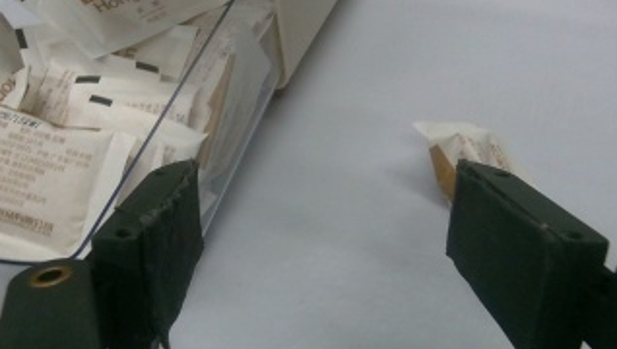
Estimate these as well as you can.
point x=167, y=187 distance from lens = 85 millimeters
point-to-point distance point x=451, y=43–point x=167, y=187 = 206 millimeters
distance from camera to point x=420, y=138 = 197 millimeters
depth reading for point x=451, y=43 = 241 millimeters
depth order point x=162, y=2 vs point x=72, y=243 - farther = Point x=162, y=2
range to point x=286, y=121 = 210 millimeters
